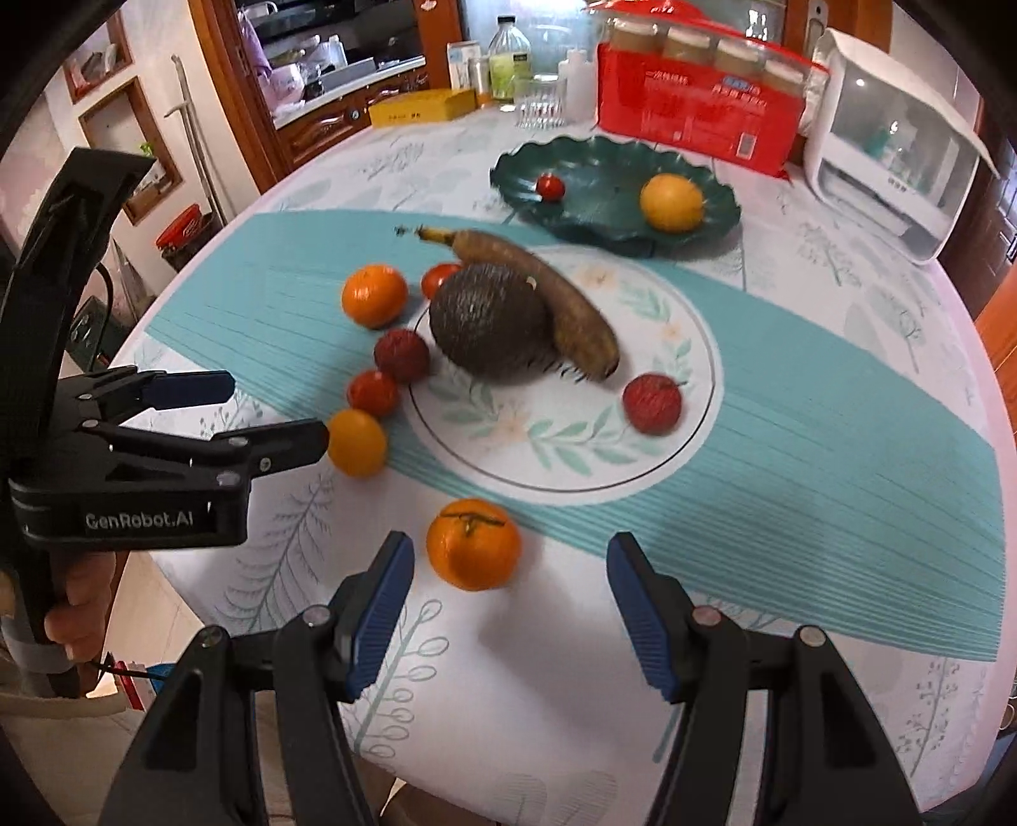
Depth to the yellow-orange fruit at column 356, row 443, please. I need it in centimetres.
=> Its depth is about 18.0 centimetres.
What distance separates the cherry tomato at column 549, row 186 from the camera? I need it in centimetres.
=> Roughly 29.3 centimetres from the viewpoint.
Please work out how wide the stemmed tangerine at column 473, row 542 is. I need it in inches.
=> Probably around 1.5 inches.
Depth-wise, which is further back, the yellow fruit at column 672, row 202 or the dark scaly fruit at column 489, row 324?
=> It's the yellow fruit.
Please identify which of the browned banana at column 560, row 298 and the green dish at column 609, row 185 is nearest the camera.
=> Going with the browned banana.
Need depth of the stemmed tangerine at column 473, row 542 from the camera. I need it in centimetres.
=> Somewhere near 14.6 centimetres.
